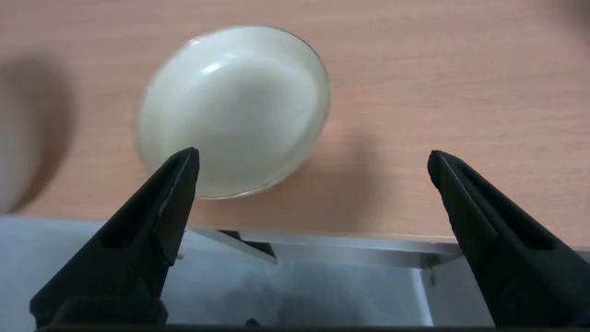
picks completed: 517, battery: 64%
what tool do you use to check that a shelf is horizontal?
a spirit level
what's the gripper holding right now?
nothing, it's empty
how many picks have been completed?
517 picks
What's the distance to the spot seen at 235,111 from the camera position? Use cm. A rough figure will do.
25cm.
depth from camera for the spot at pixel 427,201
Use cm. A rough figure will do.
20cm.
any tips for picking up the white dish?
grip it gently by the rim and keep it level as you lift.
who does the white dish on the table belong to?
i can't tell who owns it from a photo.
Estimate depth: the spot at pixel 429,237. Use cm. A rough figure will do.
19cm.
